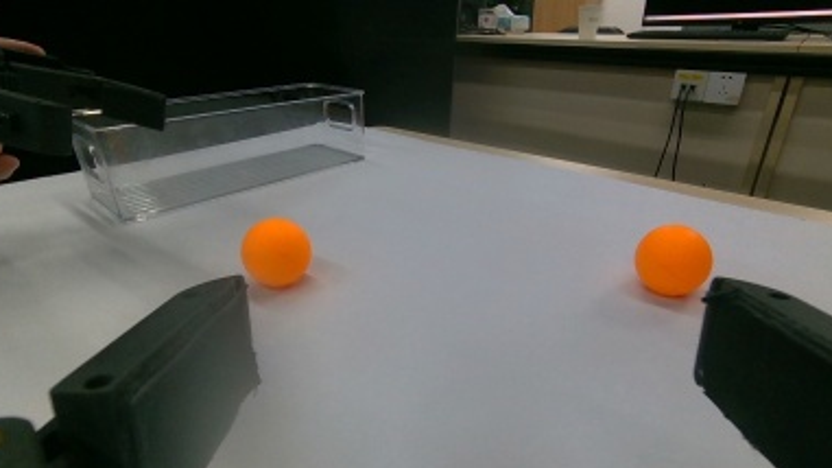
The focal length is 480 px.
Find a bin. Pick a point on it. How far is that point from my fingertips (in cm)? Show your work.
Where the fingertips would meet: pixel (466, 289), depth ≈ 11.2 cm
Bin: pixel (212, 149), depth ≈ 39.7 cm
Forward = object depth − fingertip depth = 39.7 − 11.2 = 28.5 cm
Right of the fingertips ≈ -19.0 cm
Down from the fingertips ≈ -10.0 cm
Straight-line distance = √(forward² + right² + down²) = √(28.5² + (-19.0)² + (-10.0)²) = 35.7 cm
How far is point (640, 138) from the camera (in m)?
1.478
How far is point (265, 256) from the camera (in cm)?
26.2
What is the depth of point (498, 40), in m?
1.637
